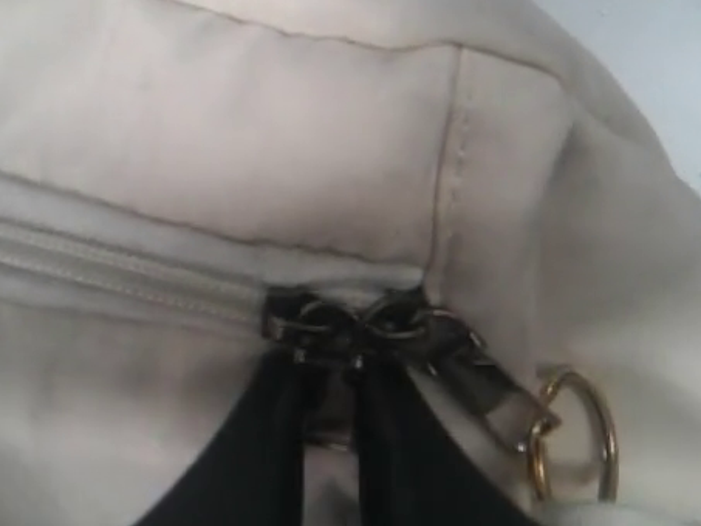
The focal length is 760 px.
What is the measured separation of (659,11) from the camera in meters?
0.38

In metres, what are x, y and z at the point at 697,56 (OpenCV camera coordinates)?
(0.161, -0.097, 0.359)

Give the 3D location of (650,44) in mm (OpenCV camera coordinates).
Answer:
(142, -104, 363)

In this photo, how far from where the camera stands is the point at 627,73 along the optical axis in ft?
1.16

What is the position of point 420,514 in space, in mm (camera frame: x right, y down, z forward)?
(7, 24, 77)

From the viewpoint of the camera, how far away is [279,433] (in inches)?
3.64

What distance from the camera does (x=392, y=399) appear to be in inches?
3.91

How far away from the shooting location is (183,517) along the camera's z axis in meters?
0.07

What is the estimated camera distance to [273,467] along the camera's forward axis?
3.37 inches

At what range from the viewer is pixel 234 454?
8.7 centimetres

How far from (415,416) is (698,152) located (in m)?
0.28

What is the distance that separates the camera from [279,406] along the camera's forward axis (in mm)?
99

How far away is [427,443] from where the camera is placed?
0.291ft
